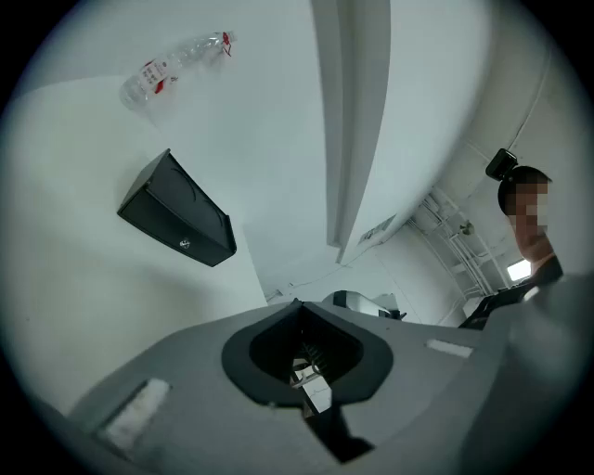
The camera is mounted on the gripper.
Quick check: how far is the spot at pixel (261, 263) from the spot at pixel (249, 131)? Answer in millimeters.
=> 1011 mm.
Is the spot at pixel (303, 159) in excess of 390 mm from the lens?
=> Yep.
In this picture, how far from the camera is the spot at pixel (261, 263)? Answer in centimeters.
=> 119.8 cm.
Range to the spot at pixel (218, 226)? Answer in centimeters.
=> 31.5 cm.
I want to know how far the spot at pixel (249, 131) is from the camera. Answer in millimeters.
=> 397 mm.
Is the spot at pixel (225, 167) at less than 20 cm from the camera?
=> Nope.
